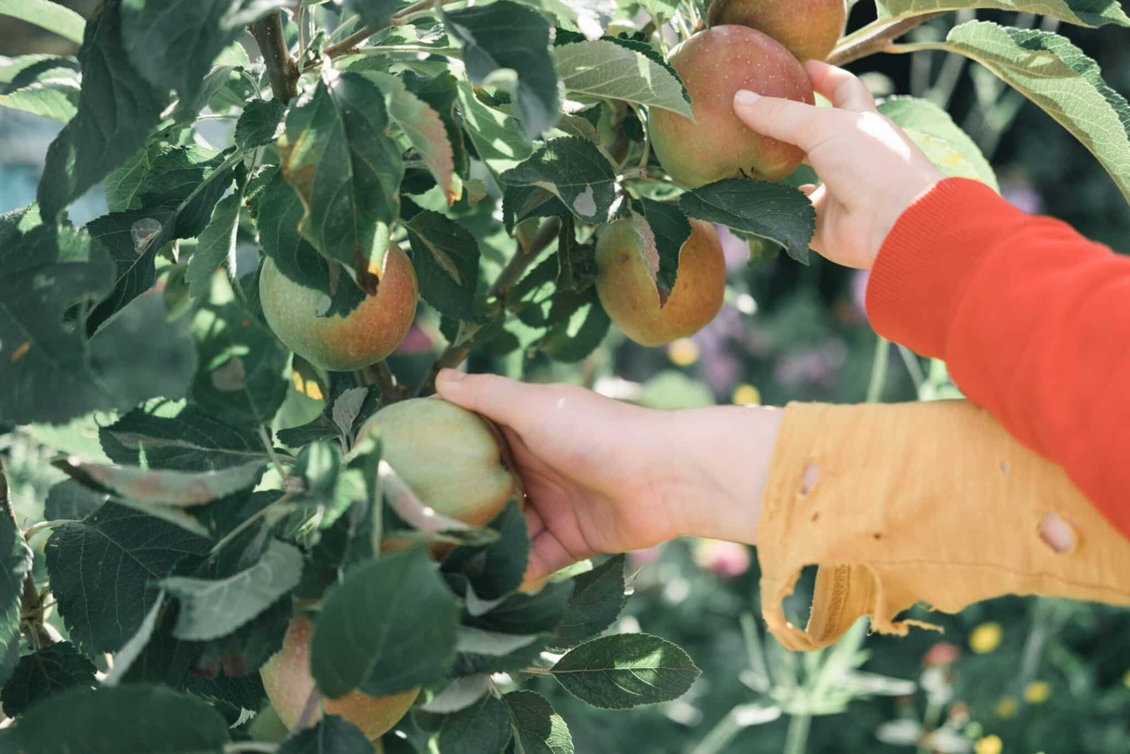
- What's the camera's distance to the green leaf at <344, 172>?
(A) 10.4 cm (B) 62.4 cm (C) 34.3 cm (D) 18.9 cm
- (B)
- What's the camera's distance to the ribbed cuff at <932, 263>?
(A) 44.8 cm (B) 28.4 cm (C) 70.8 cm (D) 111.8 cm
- (C)
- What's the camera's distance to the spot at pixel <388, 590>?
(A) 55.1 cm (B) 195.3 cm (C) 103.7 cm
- (A)
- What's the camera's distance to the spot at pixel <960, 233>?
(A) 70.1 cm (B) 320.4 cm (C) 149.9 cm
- (A)
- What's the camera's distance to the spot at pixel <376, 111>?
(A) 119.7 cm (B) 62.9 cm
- (B)
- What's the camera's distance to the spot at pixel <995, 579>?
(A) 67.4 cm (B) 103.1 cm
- (A)
